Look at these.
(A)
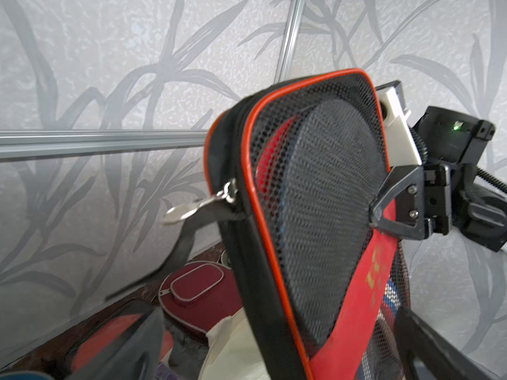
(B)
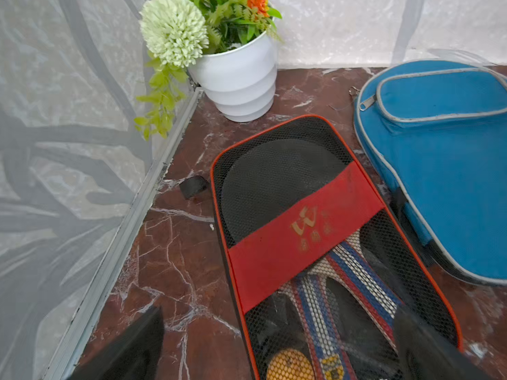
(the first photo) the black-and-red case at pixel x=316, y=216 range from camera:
12 cm
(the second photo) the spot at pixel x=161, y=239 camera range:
30 cm
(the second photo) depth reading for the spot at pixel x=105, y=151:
36 cm
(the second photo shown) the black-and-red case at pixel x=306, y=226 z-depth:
23 cm
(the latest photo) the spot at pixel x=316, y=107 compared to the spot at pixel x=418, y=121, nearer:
The spot at pixel x=418, y=121
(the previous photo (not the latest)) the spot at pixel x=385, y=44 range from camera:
61 cm
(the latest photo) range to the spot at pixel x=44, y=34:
28 cm
